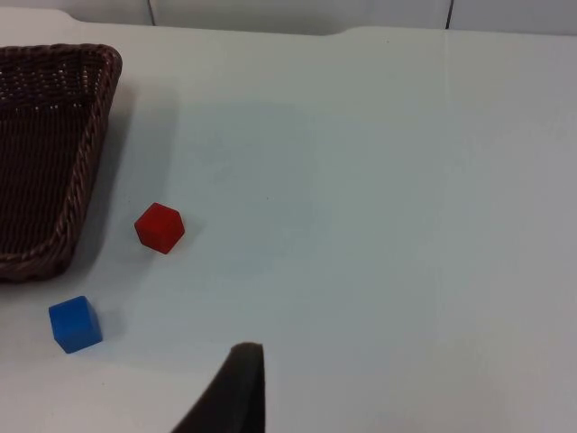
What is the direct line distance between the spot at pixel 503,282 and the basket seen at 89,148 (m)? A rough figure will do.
0.38 metres
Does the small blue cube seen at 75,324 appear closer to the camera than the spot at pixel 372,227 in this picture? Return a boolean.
True
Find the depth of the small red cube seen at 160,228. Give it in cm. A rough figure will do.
48 centimetres
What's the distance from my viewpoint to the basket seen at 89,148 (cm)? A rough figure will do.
49 centimetres
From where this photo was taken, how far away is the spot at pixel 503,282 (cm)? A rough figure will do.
46 centimetres
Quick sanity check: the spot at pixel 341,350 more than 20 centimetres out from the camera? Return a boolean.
True
